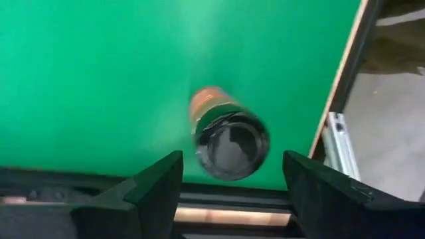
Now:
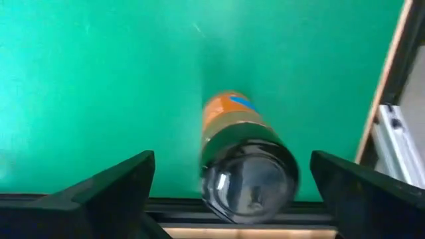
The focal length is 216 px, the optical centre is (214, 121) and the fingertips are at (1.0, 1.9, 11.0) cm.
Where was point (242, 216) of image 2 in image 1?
[223, 171]
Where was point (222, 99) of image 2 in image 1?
[208, 90]
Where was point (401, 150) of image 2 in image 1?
[342, 148]
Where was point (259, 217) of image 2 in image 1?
[235, 174]
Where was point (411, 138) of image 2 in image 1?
[349, 139]
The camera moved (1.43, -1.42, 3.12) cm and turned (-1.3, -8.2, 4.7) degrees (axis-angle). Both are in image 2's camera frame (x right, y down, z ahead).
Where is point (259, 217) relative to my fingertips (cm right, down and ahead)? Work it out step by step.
Same point in image 1: (235, 174)
Lens distortion: small
With the camera's turn undone = (235, 174) rotated by (1.3, 8.2, -4.7) degrees = (271, 167)
Parallax in y = 167 - 217 = -50 px
Pixels from centre = 167 - 121 = 46 px
Depth = (focal length × move down - pixels from centre × move ahead) / parallax = (216 × (-1.42) - 46 × 3.12) / (-50) = (-306.72 - 143.52) / (-50) = -450.24 / (-50) = 9.0 cm
Right of the camera = (x - centre x) × depth / focal length = (259 - 214) × 9.0 / 216 = 1.9 cm
Down from the camera = (y - centre y) × depth / focal length = (217 - 121) × 9.0 / 216 = 4.0 cm
Offset = (right, down, depth) - fingertips = (1.9, 4.0, 9.0) - (1.0, 1.9, 11.0) = (0.9, 2.1, -2.0) cm
Between the fingers? maybe
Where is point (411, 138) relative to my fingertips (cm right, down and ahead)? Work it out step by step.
Same point in image 1: (349, 139)
Lens distortion: small
With the camera's turn undone = (349, 139) rotated by (1.3, 8.2, -4.7) degrees = (397, 122)
Parallax in y = 122 - 138 = -16 px
Pixels from centre = 122 - 121 = 1 px
Depth = (focal length × move down - pixels from centre × move ahead) / parallax = (216 × (-1.42) - 1 × 3.12) / (-16) = (-306.72 - 3.12) / (-16) = -309.84 / (-16) = 19.4 cm
Right of the camera ≈ 18.0 cm
Down from the camera ≈ 1.5 cm
Offset = (right, down, depth) - fingertips = (18.0, 1.5, 19.4) - (1.0, 1.9, 11.0) = (17.0, -0.4, 8.4) cm
Between the fingers? no
